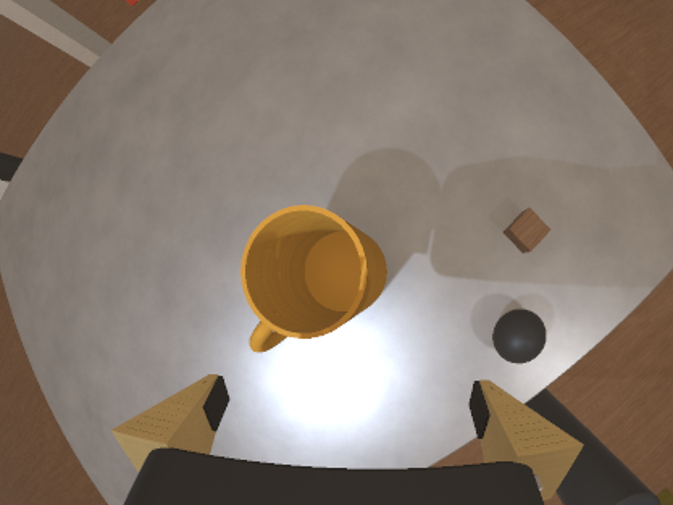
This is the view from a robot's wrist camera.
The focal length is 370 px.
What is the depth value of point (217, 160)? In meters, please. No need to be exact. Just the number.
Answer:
0.34
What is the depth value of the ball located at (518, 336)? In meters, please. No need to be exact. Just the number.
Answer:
0.23
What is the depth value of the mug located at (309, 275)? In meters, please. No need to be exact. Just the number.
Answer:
0.31
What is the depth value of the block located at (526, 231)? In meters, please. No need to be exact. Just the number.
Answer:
0.25
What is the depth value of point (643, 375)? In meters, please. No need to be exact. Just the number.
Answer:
0.91
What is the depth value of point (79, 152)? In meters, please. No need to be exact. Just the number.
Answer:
0.40
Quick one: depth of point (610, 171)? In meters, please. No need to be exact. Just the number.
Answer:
0.26
